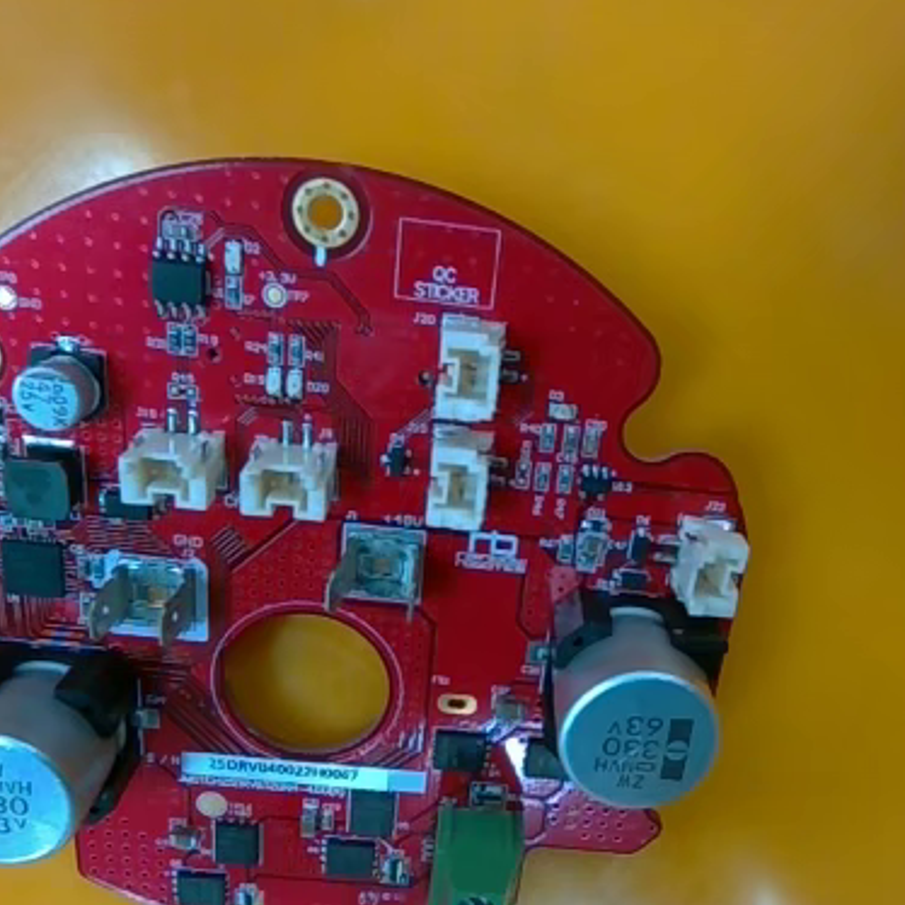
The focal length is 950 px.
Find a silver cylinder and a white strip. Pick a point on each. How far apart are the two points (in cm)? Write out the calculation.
Silver cylinder: at (632, 712), depth ~ 8.9 cm
White strip: at (189, 768), depth ~ 10.9 cm
Difference across the image ~ 5.0 cm
Depth difference = 10.9 - 8.9 = 2.0 cm
Straight-line distance = sqrt(difference across the image**2 + depth difference**2) = sqrt(5.0**2 + 2.0**2) = 5.4 cm
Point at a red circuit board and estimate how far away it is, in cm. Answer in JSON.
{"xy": [366, 332], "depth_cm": 9.0}
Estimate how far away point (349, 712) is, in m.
0.112
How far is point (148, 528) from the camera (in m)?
0.097
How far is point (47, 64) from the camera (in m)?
0.095
